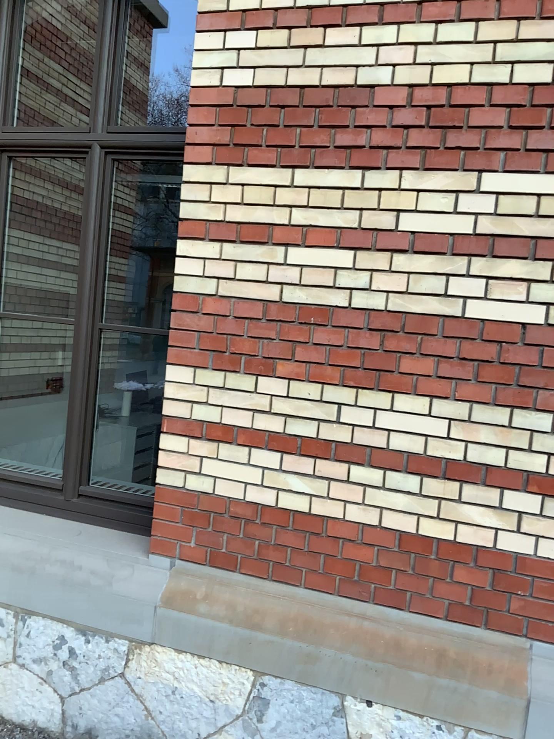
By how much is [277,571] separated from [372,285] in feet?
3.69

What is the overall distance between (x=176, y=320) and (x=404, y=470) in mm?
1038

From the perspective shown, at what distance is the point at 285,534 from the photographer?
2309 millimetres

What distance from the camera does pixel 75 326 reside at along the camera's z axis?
281cm

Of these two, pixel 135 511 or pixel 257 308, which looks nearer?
pixel 257 308

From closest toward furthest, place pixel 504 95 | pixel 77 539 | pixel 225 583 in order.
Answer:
1. pixel 504 95
2. pixel 225 583
3. pixel 77 539

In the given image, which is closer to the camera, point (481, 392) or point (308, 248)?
point (481, 392)

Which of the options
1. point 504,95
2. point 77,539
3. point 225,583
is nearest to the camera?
point 504,95

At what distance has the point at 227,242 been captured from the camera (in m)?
2.34

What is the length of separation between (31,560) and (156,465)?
2.25ft

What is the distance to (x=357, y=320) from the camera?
2203 millimetres

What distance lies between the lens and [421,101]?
2115 mm

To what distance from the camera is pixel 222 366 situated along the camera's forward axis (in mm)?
2365

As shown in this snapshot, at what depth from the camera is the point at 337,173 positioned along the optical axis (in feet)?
7.24

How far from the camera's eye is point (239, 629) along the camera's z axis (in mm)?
2279

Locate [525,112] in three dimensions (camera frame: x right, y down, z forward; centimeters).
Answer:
(82, -82, 202)

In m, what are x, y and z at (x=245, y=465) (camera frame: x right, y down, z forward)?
(-0.12, 0.40, 2.35)

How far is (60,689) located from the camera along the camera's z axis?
252 cm

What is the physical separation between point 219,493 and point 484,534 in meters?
0.98

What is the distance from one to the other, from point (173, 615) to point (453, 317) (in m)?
1.53

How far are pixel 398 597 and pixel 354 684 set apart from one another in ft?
1.09

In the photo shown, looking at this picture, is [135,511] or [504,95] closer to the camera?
[504,95]

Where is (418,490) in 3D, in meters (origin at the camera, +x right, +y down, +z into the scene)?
(0.50, 0.46, 2.16)
